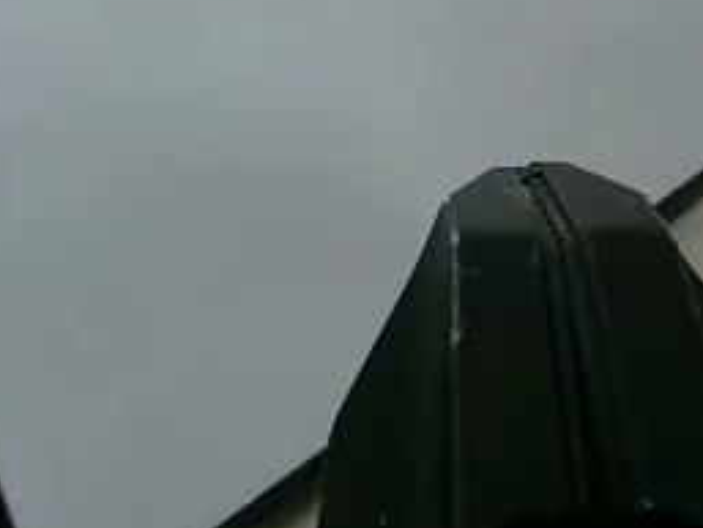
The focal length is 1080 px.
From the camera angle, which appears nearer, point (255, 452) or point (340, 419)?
point (340, 419)

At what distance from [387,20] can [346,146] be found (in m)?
0.02

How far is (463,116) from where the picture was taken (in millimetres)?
176

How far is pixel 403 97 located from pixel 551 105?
0.125 ft

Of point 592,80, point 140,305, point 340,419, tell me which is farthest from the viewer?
point 592,80

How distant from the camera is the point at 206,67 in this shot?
5.58 inches

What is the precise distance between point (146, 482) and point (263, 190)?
0.136 ft

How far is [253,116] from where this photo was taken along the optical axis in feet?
0.48

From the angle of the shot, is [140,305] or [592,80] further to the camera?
[592,80]

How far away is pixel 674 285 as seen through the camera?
0.230 ft

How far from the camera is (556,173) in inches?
3.61

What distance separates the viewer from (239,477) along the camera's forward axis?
0.518 ft

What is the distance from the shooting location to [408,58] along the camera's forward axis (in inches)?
6.53

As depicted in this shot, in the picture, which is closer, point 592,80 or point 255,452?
point 255,452

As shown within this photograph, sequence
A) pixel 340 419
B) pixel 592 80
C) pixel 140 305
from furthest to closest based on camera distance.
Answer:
pixel 592 80 → pixel 140 305 → pixel 340 419

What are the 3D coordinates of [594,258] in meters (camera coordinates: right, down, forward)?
(0.016, 0.000, 0.071)

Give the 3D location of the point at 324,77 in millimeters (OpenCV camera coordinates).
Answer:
(-4, -27, 155)

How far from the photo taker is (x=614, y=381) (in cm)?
6.4

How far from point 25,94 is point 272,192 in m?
0.04

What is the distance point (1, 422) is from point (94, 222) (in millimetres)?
25

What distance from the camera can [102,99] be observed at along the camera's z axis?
13.3cm

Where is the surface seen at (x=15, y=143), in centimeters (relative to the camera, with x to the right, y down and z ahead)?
(-3.9, -1.4, 12.7)
